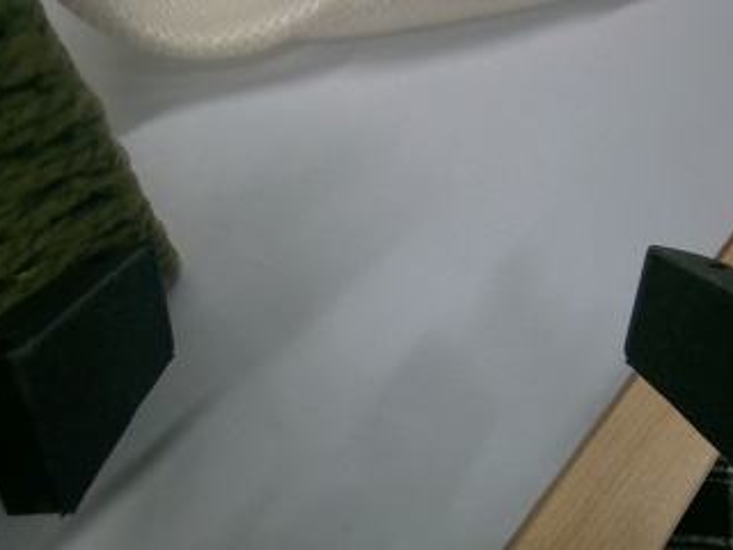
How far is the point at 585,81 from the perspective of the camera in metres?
0.180

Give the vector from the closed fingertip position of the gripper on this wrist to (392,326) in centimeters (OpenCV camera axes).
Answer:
(-0.2, 1.2, 2.1)

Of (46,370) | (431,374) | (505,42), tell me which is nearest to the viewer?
(46,370)

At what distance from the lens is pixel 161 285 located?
90 mm

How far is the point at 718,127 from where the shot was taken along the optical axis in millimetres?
175

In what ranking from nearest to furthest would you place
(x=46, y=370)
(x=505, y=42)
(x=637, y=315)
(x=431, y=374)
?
(x=46, y=370), (x=637, y=315), (x=431, y=374), (x=505, y=42)

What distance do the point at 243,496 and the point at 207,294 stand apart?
0.170 ft

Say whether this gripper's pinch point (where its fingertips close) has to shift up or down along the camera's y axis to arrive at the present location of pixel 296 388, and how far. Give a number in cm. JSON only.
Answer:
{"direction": "down", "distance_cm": 2.6}

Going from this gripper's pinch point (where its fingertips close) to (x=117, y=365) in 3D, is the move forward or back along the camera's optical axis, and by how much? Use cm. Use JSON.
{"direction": "back", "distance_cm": 3.5}

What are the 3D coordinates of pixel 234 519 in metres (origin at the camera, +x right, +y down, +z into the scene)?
(-0.029, 0.054, 0.109)

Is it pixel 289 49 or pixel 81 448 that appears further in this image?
pixel 289 49

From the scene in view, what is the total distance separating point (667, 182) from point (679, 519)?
0.332 feet

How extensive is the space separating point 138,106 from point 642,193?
16.6 centimetres

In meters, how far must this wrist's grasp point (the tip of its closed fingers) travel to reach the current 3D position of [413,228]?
0.039

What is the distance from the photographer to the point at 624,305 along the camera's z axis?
140 mm

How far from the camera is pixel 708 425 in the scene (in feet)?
0.253

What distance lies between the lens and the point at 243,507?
0.363 ft

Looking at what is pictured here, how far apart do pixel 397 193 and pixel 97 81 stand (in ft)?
0.359

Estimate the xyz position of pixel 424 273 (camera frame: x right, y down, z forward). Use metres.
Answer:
(0.016, 0.000, 0.140)

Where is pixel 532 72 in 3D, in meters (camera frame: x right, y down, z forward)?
(0.060, -0.074, 0.180)

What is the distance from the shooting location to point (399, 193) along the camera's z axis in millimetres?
152

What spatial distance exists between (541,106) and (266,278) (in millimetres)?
112

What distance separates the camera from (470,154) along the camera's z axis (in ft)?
0.527

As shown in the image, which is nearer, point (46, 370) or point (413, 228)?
point (46, 370)

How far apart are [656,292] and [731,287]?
0.045ft

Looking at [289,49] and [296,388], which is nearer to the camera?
[296,388]

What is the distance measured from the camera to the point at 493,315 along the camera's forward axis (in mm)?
136
